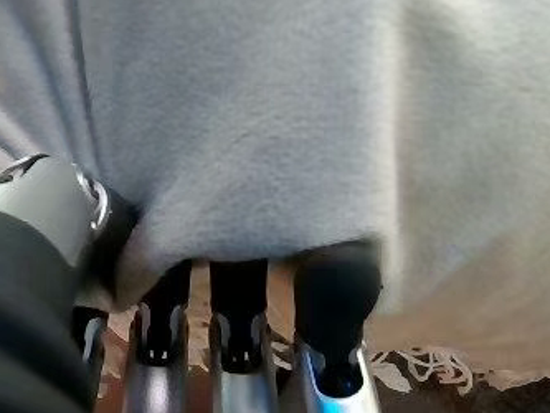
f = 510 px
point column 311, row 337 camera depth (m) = 0.110
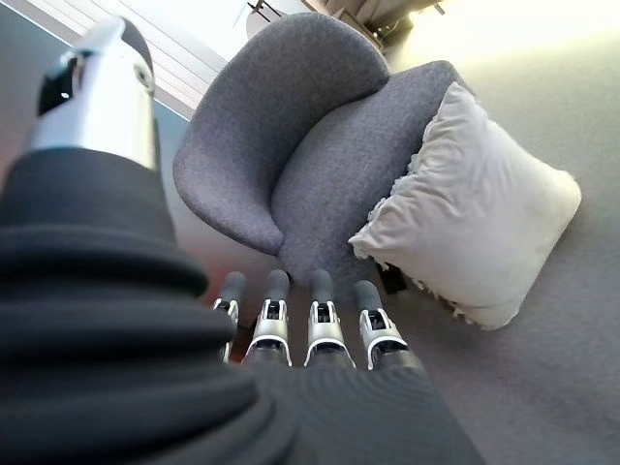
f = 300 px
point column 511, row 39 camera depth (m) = 1.153
